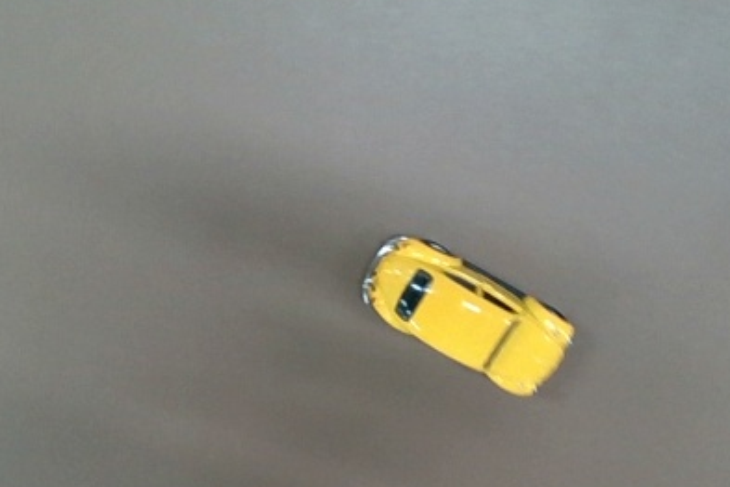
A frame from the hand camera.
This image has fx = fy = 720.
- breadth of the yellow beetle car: 0.05 m
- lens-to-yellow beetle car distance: 0.35 m
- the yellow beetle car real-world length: 0.11 m
